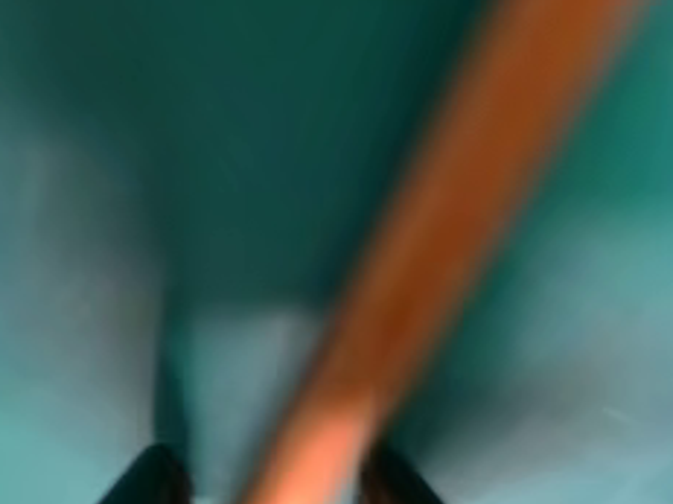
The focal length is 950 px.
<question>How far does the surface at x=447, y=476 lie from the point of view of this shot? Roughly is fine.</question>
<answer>10 cm, roughly.</answer>
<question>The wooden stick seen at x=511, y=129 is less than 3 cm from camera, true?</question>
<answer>no</answer>
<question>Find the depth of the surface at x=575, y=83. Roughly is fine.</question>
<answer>The depth is 8 cm.</answer>
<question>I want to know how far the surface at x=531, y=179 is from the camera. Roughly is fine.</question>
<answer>The camera is 8 cm from the surface at x=531, y=179.</answer>
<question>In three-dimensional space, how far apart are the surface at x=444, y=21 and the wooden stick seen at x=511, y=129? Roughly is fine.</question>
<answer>My estimate is 1 cm.</answer>
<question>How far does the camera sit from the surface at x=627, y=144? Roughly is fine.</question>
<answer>Approximately 8 cm.</answer>
